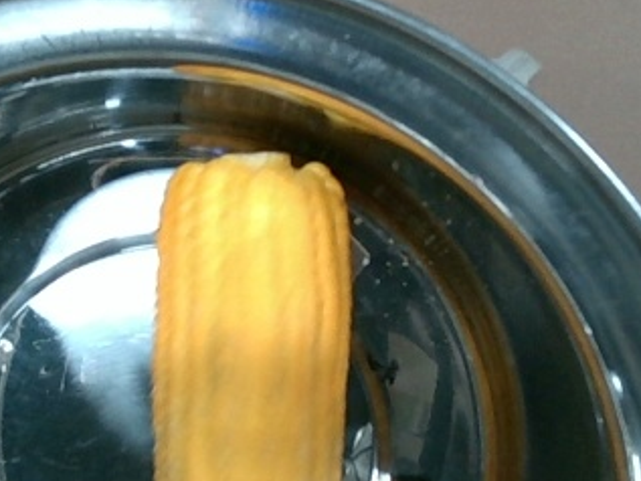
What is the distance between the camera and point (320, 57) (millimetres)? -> 153
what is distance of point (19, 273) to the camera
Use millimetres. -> 231
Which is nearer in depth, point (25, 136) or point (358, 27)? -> point (358, 27)
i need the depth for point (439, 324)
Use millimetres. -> 220
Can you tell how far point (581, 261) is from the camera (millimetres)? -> 156
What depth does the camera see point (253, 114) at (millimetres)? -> 177
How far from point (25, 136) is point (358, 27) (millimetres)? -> 90
